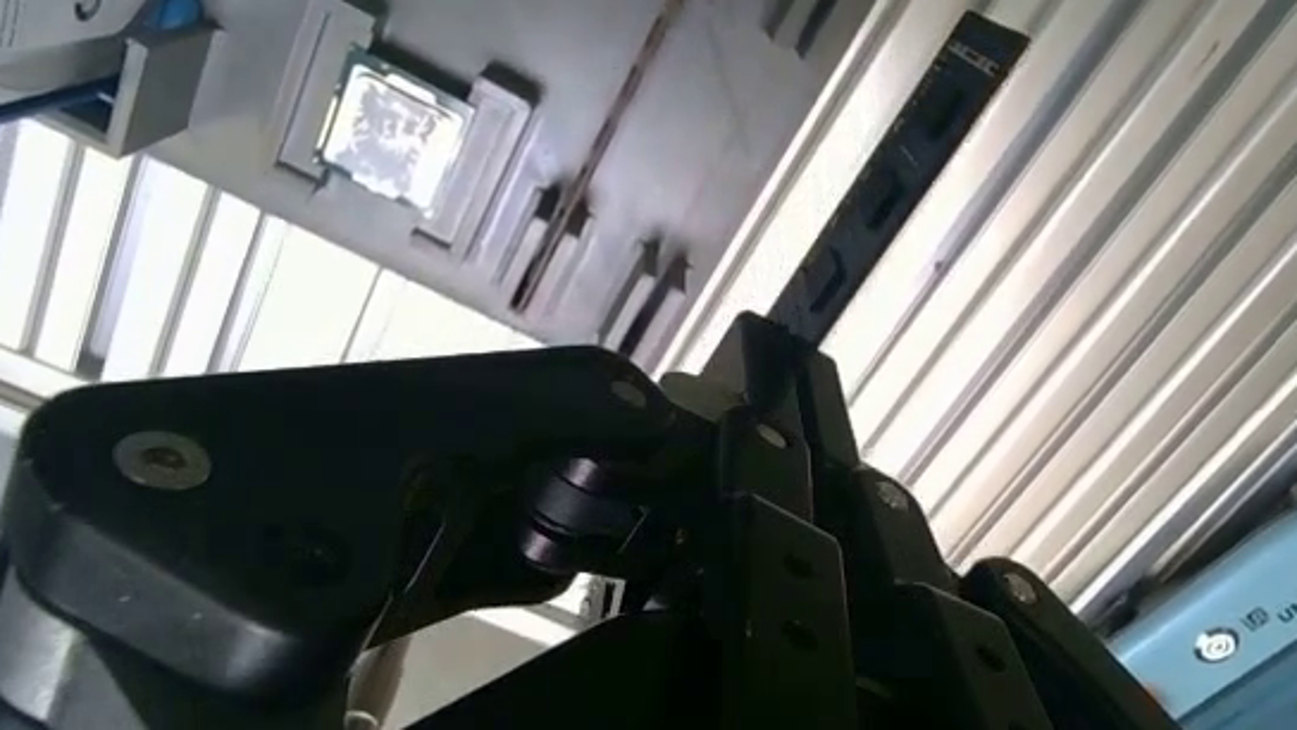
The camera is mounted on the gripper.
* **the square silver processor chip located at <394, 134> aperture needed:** 0.037m
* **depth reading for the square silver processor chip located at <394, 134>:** 0.271m
